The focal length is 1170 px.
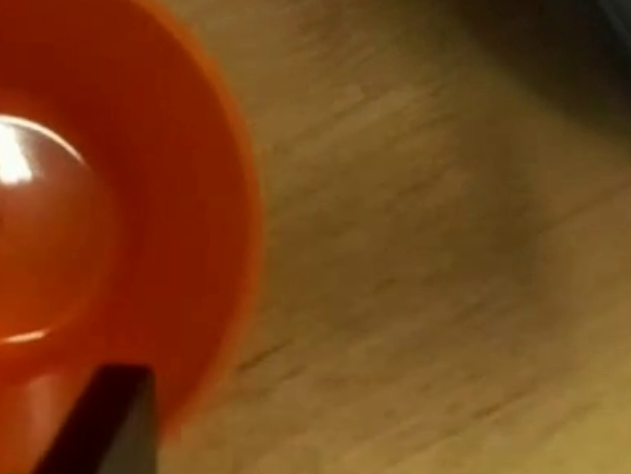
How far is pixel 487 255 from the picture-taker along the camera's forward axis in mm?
256

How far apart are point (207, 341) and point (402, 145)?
75mm

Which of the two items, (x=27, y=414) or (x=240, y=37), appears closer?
(x=27, y=414)

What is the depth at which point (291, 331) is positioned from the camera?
0.246m

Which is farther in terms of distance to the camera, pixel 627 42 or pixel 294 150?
pixel 294 150

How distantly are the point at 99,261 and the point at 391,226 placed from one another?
2.48 inches

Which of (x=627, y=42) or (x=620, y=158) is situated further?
(x=620, y=158)

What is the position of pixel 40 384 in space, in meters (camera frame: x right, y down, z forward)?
(-0.054, 0.029, 0.224)

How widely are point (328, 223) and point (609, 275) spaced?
0.065m

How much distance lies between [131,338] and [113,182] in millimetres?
32

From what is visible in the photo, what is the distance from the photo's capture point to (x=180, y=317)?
210 mm

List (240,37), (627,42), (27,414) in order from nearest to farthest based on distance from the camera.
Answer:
(627,42)
(27,414)
(240,37)

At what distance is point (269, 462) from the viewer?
246mm

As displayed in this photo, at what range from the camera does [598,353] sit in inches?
10.31

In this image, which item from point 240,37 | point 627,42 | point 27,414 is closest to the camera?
point 627,42

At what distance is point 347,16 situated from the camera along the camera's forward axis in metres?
0.248

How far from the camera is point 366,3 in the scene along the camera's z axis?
24.9cm

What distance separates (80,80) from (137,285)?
41mm

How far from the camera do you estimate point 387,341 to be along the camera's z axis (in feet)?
0.824

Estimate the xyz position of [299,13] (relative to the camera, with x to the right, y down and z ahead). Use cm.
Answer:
(-0.4, -4.7, 24.6)

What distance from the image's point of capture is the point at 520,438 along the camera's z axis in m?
0.258

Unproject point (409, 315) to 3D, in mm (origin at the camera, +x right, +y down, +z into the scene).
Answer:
(20, 17, 252)
